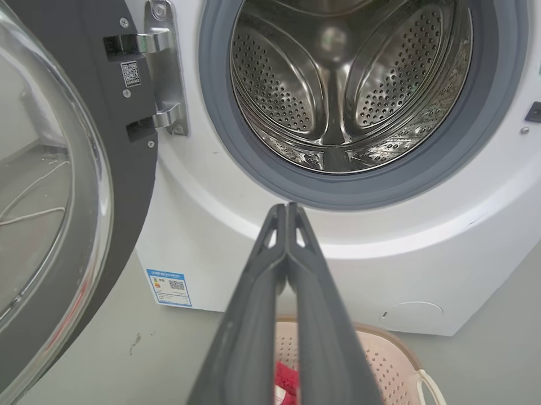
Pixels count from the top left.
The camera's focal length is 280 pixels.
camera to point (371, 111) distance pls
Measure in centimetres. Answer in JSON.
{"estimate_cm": 68.3}
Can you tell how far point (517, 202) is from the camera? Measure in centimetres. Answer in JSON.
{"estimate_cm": 32.7}
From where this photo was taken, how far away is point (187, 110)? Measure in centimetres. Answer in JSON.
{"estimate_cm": 33.7}
